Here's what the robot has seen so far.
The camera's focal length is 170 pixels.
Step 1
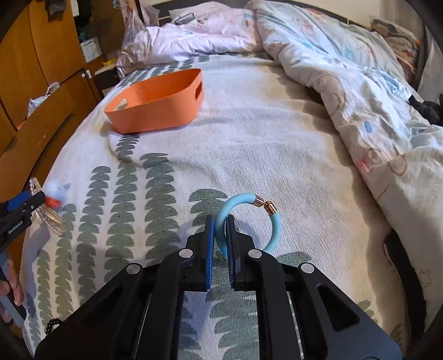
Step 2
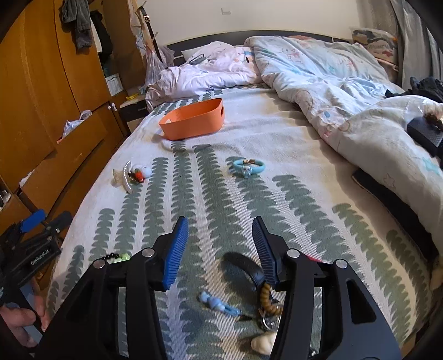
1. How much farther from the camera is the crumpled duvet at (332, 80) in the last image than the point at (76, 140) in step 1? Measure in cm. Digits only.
32.4
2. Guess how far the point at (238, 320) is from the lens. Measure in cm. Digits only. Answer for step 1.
10.9
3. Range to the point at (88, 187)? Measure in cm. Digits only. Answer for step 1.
23.6
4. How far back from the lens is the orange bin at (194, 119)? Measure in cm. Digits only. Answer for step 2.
44.7
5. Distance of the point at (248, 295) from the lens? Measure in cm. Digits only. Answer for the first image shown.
12.3
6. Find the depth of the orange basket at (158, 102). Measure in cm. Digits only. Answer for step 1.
23.8
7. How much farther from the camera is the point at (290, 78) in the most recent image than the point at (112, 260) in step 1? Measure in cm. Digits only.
46.8
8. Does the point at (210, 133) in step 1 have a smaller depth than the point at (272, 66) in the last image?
yes
